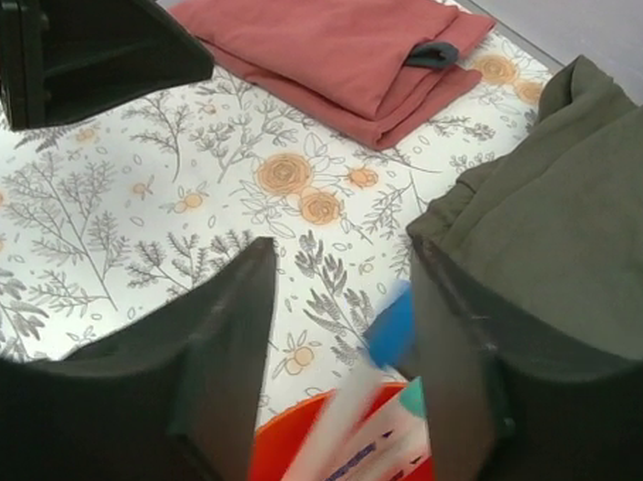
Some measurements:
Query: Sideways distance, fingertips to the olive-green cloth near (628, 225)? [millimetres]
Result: 163 mm to the right, roughly.
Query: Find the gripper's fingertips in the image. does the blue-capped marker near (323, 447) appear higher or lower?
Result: In the image, the blue-capped marker near (323, 447) appears lower than the gripper's fingertips.
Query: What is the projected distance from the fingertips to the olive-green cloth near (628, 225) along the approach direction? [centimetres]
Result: 10.5 cm more.
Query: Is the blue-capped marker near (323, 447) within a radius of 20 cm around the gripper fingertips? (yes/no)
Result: yes
